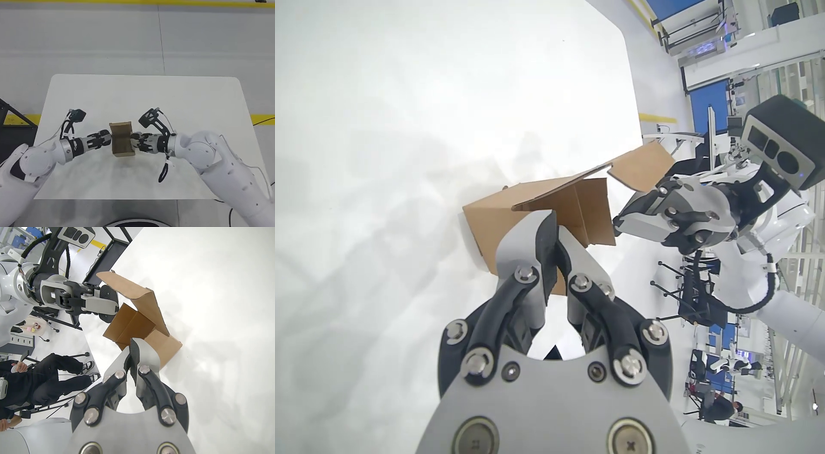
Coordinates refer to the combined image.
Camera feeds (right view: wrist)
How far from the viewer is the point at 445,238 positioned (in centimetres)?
19.9

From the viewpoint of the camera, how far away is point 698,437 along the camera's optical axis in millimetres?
302

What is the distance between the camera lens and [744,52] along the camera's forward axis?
351.0cm

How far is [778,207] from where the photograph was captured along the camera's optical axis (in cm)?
22.9

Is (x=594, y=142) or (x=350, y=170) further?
(x=594, y=142)

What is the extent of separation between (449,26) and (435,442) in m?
0.315

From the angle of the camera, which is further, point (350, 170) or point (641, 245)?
point (641, 245)

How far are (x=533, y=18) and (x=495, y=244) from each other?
0.349m

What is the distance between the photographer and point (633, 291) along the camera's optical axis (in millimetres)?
2197

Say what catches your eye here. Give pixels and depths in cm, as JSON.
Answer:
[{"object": "cardboard box", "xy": [498, 214], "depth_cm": 17.4}]

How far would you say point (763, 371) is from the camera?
4.187 metres

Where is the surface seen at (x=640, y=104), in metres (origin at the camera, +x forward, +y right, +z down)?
(2.612, 1.092, -1.593)

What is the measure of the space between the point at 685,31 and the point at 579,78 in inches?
195.12

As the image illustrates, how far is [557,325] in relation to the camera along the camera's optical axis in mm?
324

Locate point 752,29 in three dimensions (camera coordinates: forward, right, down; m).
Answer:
(3.252, 3.705, -3.731)

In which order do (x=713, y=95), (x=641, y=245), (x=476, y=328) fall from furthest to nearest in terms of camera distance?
1. (x=713, y=95)
2. (x=641, y=245)
3. (x=476, y=328)

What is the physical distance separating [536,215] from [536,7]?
386 mm

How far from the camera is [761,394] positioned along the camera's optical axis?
4126 mm
